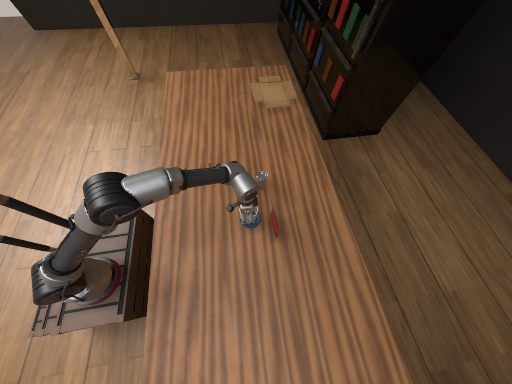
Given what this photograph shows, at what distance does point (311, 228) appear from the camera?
992 millimetres

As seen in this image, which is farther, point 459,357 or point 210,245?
point 459,357

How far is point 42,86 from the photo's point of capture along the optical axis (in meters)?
2.634

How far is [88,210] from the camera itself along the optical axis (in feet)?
1.428

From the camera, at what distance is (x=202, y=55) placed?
312.3 centimetres

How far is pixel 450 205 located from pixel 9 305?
4.042 meters

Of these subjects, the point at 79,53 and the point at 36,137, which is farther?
the point at 79,53

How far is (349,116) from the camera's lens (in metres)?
2.096

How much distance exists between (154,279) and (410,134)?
3144mm

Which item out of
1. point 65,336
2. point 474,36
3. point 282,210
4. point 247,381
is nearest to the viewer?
point 247,381

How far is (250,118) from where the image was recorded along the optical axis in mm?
1345

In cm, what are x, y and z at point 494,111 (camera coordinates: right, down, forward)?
(278.9, -94.1, 224.0)

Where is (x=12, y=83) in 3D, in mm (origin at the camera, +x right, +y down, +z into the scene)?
(-3355, -1495, 2640)

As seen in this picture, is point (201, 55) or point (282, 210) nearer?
point (282, 210)

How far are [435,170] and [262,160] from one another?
2.289 m

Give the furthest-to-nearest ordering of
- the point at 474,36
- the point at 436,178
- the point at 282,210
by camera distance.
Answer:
the point at 474,36
the point at 436,178
the point at 282,210

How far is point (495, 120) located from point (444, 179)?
0.970 metres

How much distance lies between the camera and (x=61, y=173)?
2.019 m

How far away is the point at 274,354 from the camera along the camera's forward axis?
0.751 meters

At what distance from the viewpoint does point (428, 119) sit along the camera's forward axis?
2616 mm

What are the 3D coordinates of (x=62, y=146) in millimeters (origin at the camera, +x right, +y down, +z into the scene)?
(-2202, -518, 2180)

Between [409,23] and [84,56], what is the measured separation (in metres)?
4.208

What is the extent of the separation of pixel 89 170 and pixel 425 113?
4277 mm
